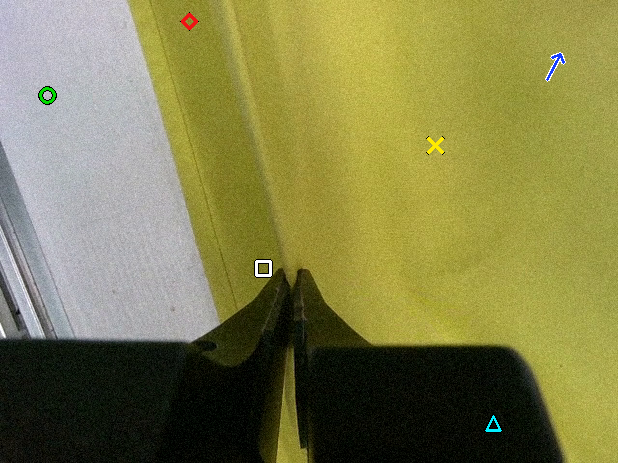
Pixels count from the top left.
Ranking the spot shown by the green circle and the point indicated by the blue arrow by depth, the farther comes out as the spot shown by the green circle.
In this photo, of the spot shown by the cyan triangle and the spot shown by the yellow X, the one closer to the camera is the spot shown by the cyan triangle.
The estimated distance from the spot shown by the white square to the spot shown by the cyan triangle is 7 inches.
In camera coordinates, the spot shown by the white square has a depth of 8 inches.
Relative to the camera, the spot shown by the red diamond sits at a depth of 7 inches.
